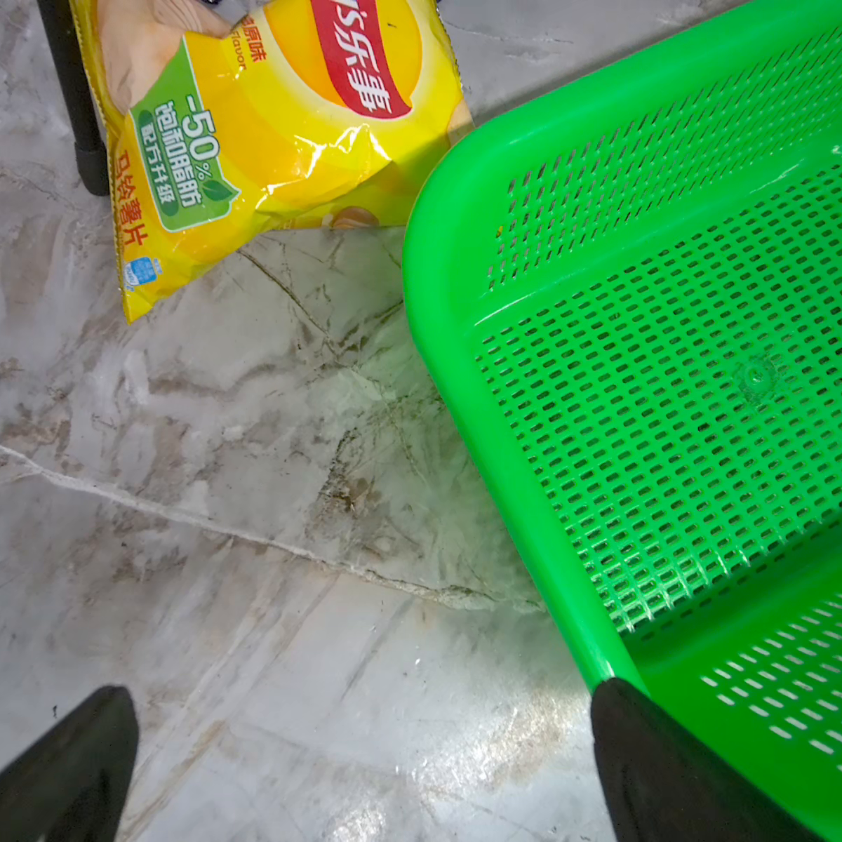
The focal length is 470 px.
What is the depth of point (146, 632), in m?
0.233
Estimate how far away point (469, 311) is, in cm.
25.0
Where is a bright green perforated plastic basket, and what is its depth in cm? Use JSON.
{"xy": [723, 264], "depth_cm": 26.9}
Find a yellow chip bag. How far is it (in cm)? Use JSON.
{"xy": [288, 121], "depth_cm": 19.7}
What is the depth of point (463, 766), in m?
0.226
